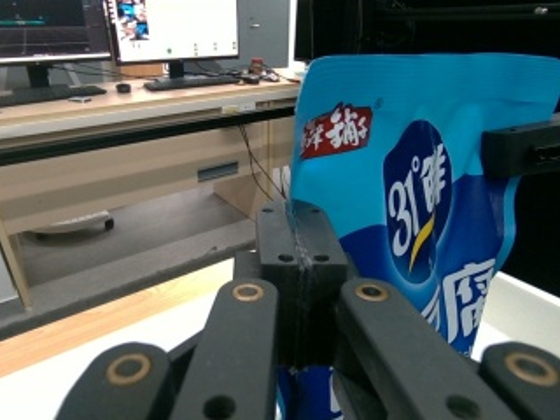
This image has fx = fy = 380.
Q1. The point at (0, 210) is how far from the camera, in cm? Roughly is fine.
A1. Around 125 centimeters.

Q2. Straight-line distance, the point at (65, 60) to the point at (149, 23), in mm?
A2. Around 391 millimeters.

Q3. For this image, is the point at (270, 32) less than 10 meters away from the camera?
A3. Yep.

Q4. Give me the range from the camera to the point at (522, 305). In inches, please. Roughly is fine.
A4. Around 20 inches.

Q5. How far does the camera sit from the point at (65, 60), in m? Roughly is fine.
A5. Around 1.52 meters.

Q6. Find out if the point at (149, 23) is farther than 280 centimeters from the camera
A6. Nope.

